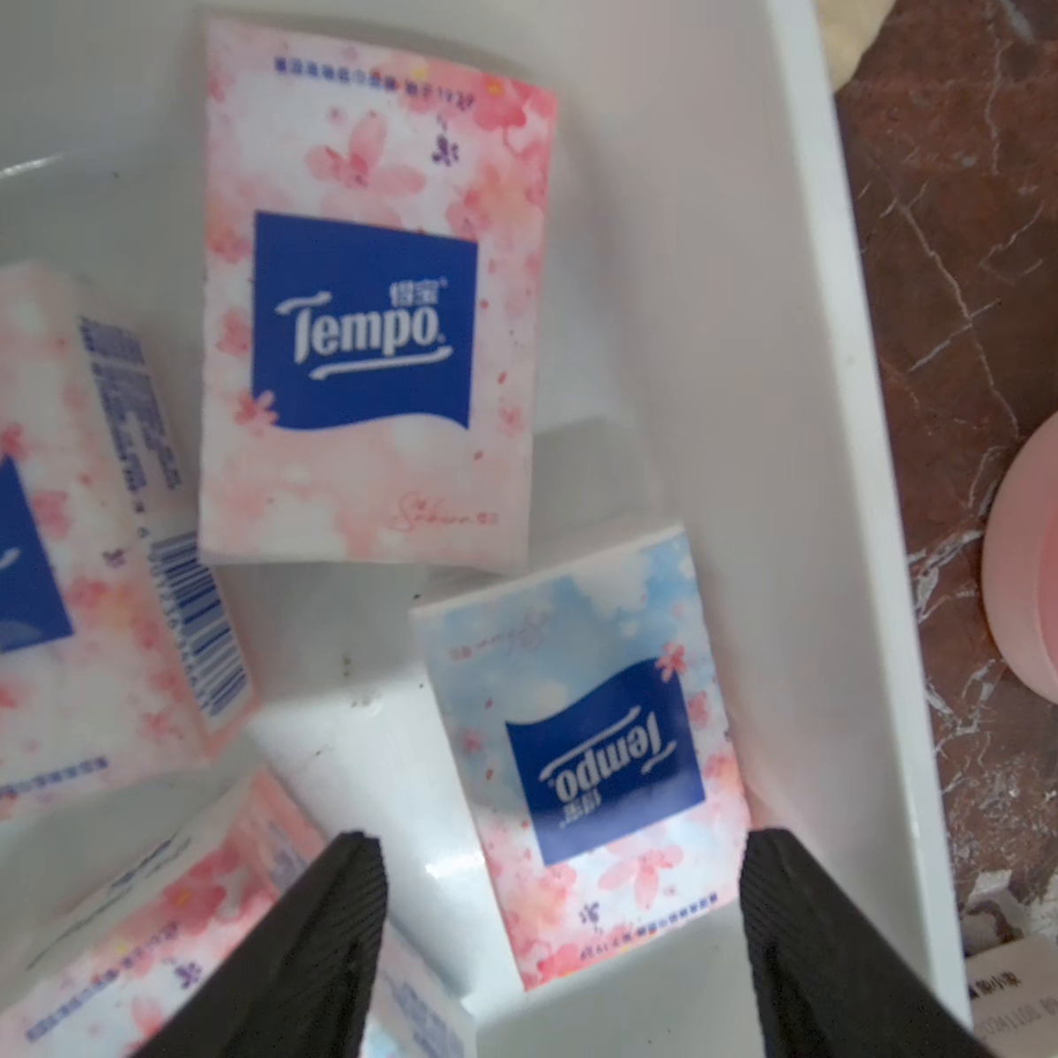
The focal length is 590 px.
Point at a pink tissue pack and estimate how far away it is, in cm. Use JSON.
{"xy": [374, 152], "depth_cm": 8.9}
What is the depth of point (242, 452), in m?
0.09
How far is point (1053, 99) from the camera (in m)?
0.14
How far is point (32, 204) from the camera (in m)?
0.10
